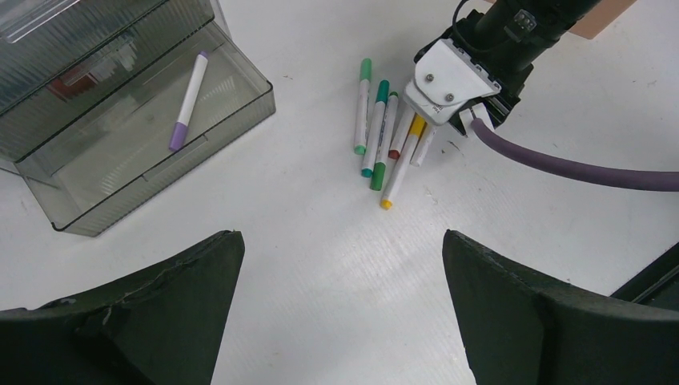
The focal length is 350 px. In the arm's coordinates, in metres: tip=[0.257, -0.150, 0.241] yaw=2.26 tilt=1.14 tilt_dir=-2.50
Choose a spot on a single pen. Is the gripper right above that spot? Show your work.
Single pen: at (188, 102)
Spot straight below the gripper: (320, 268)
Offset right in the image ≈ -0.153 m
Offset up in the image ≈ 0.179 m
Image right, in the arm's axes = (cos(yaw), sin(yaw)) = (cos(2.26), sin(2.26)) = (-0.636, 0.772)
Image up, in the arm's axes = (-sin(yaw), cos(yaw)) = (-0.772, -0.636)
Move = offset right × image right + offset up × image up = -0.153 × (-0.636, 0.772) + 0.179 × (-0.772, -0.636) = (-0.041, -0.232) m
New position = tip + move = (0.257, -0.150) + (-0.041, -0.232) = (0.216, -0.382) m
Distance to move = √((-0.041)² + (-0.232)²) = 0.236 m
Lined up (within 0.02 m)? 0.236 ≥ 0.02, so no
